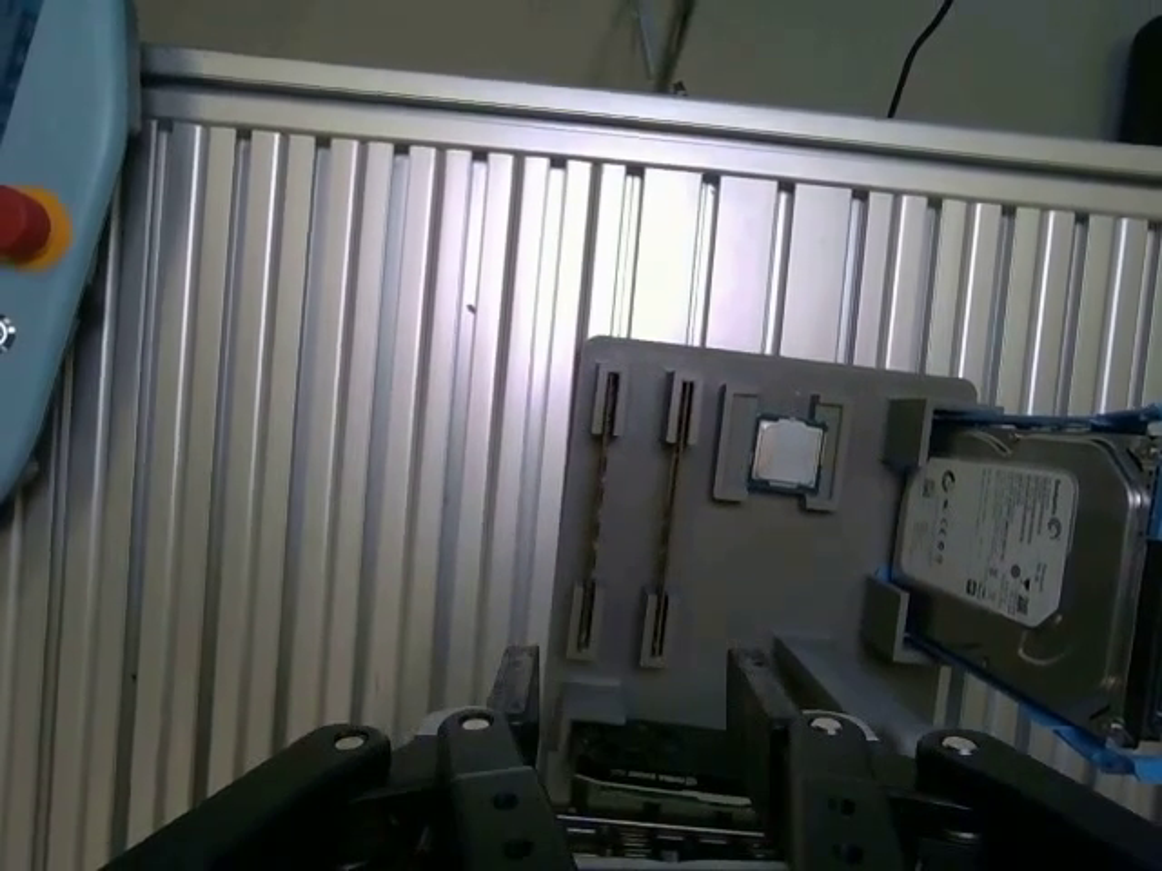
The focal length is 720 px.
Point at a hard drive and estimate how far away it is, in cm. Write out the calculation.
Position in the image: (1008, 547)
Endpoints: (1024, 699), (1034, 427)
Apparent span = sqrt((1034 - 1024)**2 + (699 - 427)**2) = 272 px
Actual span ~ 10.2 cm
Distance = focal length * actual span / apparent span = 720 * 10.2 / 272 = 27.0 cm
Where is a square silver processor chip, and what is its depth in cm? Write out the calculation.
Position in the image: (785, 454)
Endpoints: (781, 488), (793, 418)
Apparent span = sqrt((793 - 781)**2 + (488 - 418)**2) = 71 px
Actual span ~ 3.5 cm
Distance = focal length * actual span / apparent span = 720 * 3.5 / 71 = 35.5 cm
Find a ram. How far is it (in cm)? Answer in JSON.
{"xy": [670, 525], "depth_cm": 36.2}
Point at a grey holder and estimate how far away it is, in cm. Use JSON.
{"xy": [799, 597], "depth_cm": 37.0}
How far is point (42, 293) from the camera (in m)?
0.32
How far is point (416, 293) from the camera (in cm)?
36.6
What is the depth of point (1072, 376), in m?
0.38
